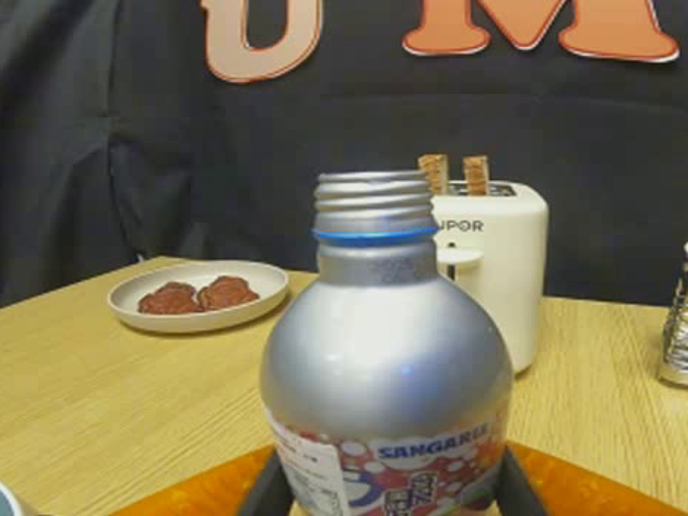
> Depth to the silver aluminium bottle at (382, 358), please. (Unit: m) Use a full sentence.
Judging by eye, the silver aluminium bottle at (382, 358) is 0.099 m from the camera.
> whats closer to the camera the plate at (200, 323) or point (91, 230)
Use a full sentence.
Comparing the plate at (200, 323) and point (91, 230), the smaller distance from the camera belongs to the plate at (200, 323).
> i need the depth for point (596, 327)
(Unit: m) Tell me briefly.
The z-distance from the camera to point (596, 327) is 0.430 m.
> depth of the wooden table at (44, 387) relative to point (147, 480), how much more
(Unit: m) Use a full sentence.
The wooden table at (44, 387) sits deeper in the scene than point (147, 480), by 0.112 m.
> Say the depth of point (555, 46). (Unit: m) Tell me briefly.
The camera is separated from point (555, 46) by 0.562 m.
> Order point (169, 50) and point (126, 477) by distance to the camera: which is closest? Use a full sentence.
In the comparison between point (169, 50) and point (126, 477), the closer to the camera is point (126, 477).
> What's the depth of point (302, 455) in this frame in m? Tell me briefly.
Point (302, 455) is at a depth of 0.108 m.
